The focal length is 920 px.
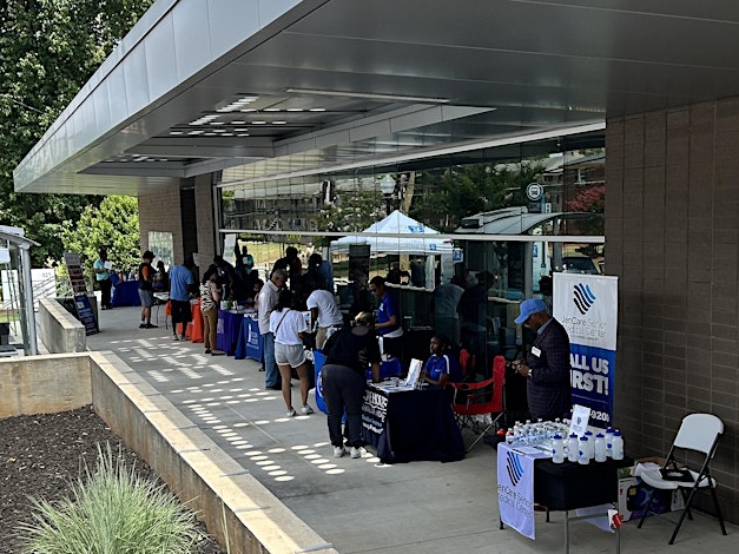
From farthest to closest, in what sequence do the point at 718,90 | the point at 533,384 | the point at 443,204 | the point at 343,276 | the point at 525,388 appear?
the point at 343,276, the point at 443,204, the point at 525,388, the point at 533,384, the point at 718,90

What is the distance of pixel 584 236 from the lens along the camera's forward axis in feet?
30.2

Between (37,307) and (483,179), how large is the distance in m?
16.5

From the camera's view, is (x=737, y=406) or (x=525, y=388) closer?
(x=737, y=406)

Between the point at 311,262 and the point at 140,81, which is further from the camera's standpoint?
the point at 311,262

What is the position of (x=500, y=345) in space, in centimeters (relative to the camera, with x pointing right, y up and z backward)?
(156, -82, -1086)

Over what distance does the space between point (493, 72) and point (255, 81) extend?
1.63 meters

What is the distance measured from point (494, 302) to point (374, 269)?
419cm

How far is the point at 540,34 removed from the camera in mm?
4605

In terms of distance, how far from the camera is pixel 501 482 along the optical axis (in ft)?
23.4

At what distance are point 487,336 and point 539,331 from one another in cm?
313

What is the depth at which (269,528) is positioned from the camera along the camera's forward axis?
5.51m

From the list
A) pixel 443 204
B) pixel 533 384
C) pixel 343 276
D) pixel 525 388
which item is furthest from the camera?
pixel 343 276

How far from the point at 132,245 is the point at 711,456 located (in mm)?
35803

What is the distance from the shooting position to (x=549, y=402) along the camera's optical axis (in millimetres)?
8041

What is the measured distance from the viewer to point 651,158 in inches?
314

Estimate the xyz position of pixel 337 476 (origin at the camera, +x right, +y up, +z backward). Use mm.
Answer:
(-308, -1942, -8917)

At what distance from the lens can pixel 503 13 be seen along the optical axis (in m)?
4.12

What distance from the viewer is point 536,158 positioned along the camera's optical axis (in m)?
10.1

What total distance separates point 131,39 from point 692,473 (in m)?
5.77

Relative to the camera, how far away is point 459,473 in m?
8.93

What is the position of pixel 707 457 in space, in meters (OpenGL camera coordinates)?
(2.57, -1.37, -6.90)

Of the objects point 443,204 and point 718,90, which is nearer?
point 718,90
